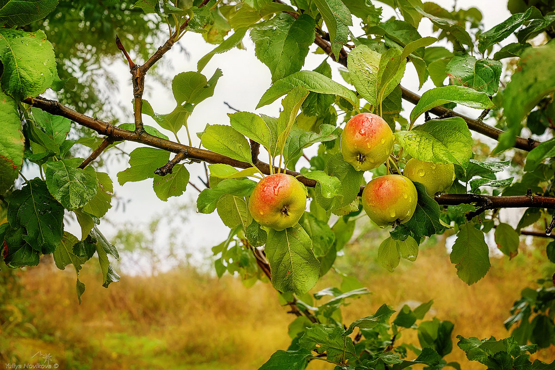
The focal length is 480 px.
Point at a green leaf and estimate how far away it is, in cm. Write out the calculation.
Position in the image: (310, 85)
Edges: (264, 92), (350, 90)
Size in the image = sqrt((350 - 264)^2 + (92 - 90)^2) = 86 px
Actual size ≈ 8.9 cm
Depth = focal length * actual size / size in the image = 480 * 8.9 / 86 = 49.7 cm
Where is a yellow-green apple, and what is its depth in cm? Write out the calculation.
Position in the image: (277, 201)
Edges: (252, 217), (303, 186)
Size in the image = sqrt((303 - 252)^2 + (217 - 186)^2) = 60 px
Actual size ≈ 5.7 cm
Depth = focal length * actual size / size in the image = 480 * 5.7 / 60 = 45.6 cm
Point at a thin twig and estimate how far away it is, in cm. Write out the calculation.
Position in the image: (96, 152)
Edges: (80, 168), (110, 138)
Size in the image = sqrt((110 - 80)^2 + (168 - 138)^2) = 42 px
Actual size ≈ 4.3 cm
Depth = focal length * actual size / size in the image = 480 * 4.3 / 42 = 49.1 cm
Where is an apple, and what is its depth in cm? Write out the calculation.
Position in the image: (366, 141)
Edges: (360, 170), (372, 114)
Size in the image = sqrt((372 - 360)^2 + (170 - 114)^2) = 57 px
Actual size ≈ 5.6 cm
Depth = focal length * actual size / size in the image = 480 * 5.6 / 57 = 47.2 cm
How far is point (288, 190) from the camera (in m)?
0.46
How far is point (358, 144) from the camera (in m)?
0.46
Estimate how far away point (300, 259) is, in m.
0.50
